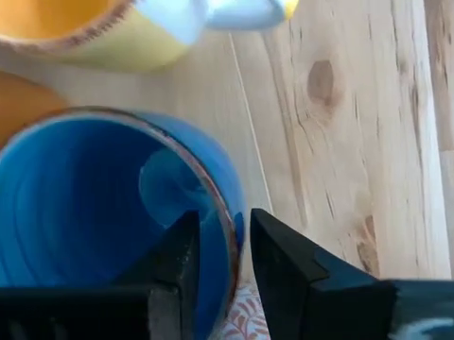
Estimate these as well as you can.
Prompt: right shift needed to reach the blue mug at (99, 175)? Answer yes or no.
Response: No.

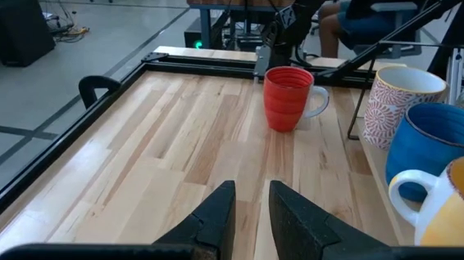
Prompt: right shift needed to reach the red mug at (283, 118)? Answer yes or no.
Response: Yes.

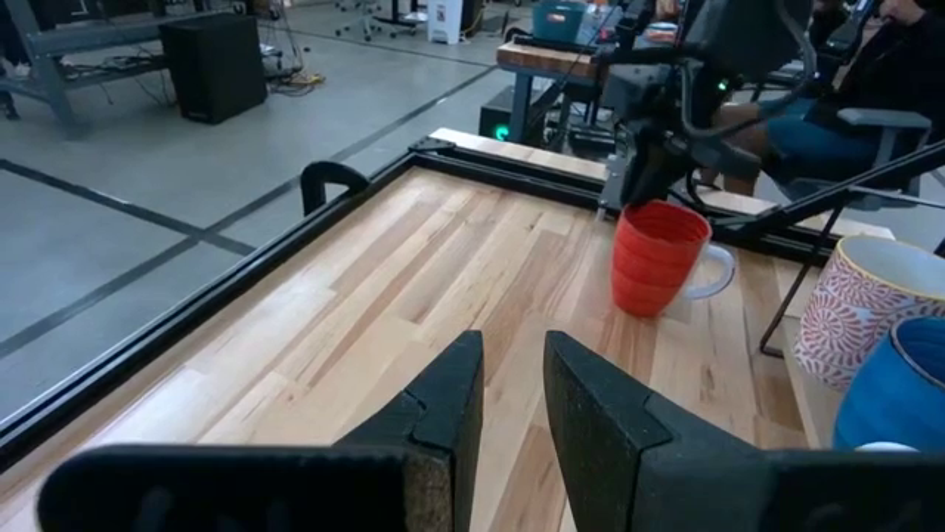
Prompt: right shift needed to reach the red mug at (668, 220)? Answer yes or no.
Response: Yes.

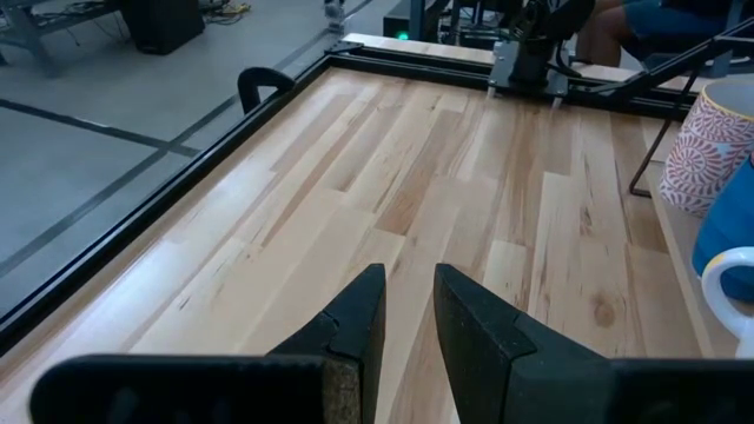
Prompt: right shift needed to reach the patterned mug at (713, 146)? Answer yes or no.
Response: Yes.

